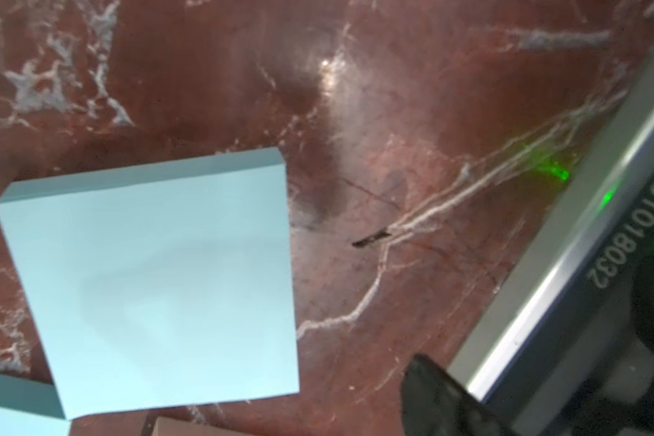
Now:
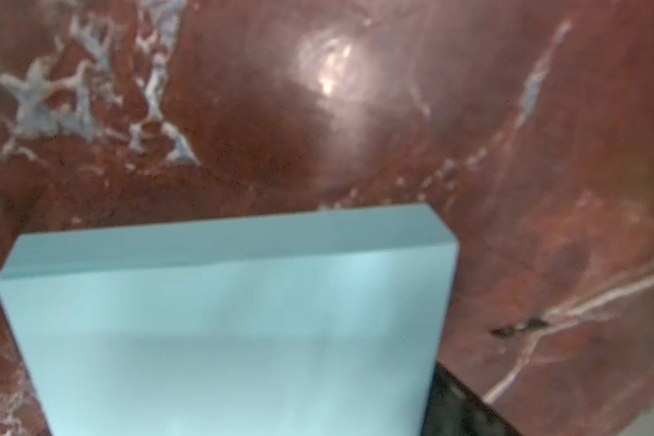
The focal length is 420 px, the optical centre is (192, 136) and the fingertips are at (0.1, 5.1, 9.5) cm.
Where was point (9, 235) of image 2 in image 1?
[12, 181]
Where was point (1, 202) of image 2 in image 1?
[7, 157]
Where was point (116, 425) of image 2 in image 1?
[85, 319]
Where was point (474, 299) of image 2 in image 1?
[336, 219]
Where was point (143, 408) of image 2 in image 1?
[105, 296]
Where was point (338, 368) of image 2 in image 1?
[227, 268]
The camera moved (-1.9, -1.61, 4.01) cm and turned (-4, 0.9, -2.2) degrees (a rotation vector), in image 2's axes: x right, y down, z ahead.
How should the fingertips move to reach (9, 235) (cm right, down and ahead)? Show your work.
Same point in image 1: (12, 181)
Lens distortion: small
With the camera's turn undone = (12, 181) rotated by (4, -0.9, 2.2) degrees = (4, 145)
Disparity in y = 145 − 235 = -90 px
Pixels from centre = 145 − 136 = 9 px
Depth = (focal length × move down − pixels from centre × move ahead) ÷ disparity = (420 × (-1.61) − 9 × 4.01) ÷ (-90) = (-676.2 − 36.09) ÷ (-90) = -712.29 ÷ (-90) = 7.9 cm
Right of the camera ≈ -3.5 cm
Down from the camera ≈ 1.7 cm
From the fingertips = (right, down, depth) − fingertips = (-3.5, 1.7, 7.9) − (0.1, 5.1, 9.5) = (-3.6, -3.4, -1.6) cm
Between the fingers? no
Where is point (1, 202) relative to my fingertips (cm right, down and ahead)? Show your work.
Same point in image 1: (7, 157)
Lens distortion: small
With the camera's turn undone = (7, 157) rotated by (4, -0.9, 2.2) degrees = (-1, 120)
Disparity in y = 120 − 202 = -82 px
Pixels from centre = 120 − 136 = -16 px
Depth = (focal length × move down − pixels from centre × move ahead) ÷ disparity = (420 × (-1.61) − (-16) × 4.01) ÷ (-82) = (-676.2 − (-64.16)) ÷ (-82) = -612.04 ÷ (-82) = 7.5 cm
Right of the camera = (x − centre x) × depth ÷ focal length = (1 − 192) × 7.5 ÷ 420 = -3.4 cm
Down from the camera = (y − centre y) × depth ÷ focal length = (202 − 136) × 7.5 ÷ 420 = 1.2 cm
From the fingertips = (right, down, depth) − fingertips = (-3.4, 1.2, 7.5) − (0.1, 5.1, 9.5) = (-3.5, -3.9, -2.0) cm
Between the fingers? no
